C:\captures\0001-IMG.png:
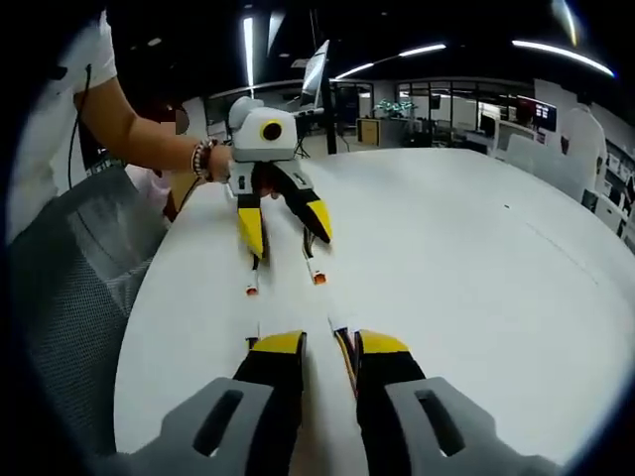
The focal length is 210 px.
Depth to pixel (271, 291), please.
It's 17.9 cm away.
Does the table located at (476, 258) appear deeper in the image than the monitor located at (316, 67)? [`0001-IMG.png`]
no
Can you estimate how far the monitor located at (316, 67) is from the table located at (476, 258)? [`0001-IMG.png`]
Roughly 72.1 cm in a straight line.
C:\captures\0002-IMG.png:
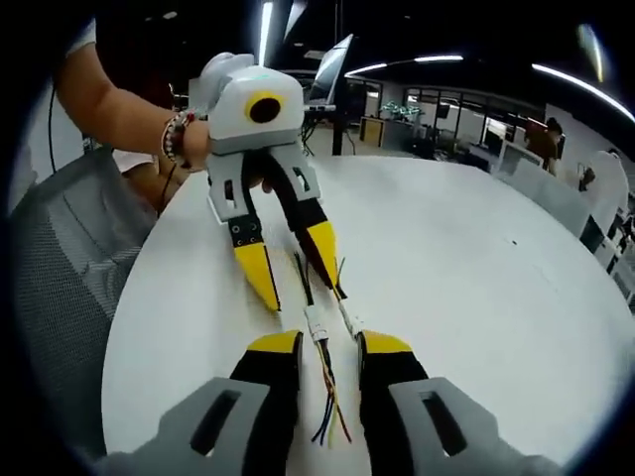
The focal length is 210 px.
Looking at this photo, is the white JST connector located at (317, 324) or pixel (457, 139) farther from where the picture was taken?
Pixel (457, 139) is more distant.
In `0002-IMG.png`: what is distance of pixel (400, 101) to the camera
It's about 448.3 cm away.
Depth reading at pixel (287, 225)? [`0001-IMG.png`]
Its depth is about 27.3 cm.
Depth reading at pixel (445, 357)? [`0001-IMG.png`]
It's 10.8 cm away.
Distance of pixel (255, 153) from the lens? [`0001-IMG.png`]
Its depth is about 21.9 cm.
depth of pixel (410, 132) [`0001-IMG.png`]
Approximately 410.3 cm.
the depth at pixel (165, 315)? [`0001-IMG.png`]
About 15.3 cm from the camera.
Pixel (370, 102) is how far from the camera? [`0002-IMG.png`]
Looks like 449.0 cm.
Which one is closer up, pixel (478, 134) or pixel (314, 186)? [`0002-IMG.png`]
It's pixel (314, 186).
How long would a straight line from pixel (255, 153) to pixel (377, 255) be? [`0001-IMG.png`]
About 17.7 cm.
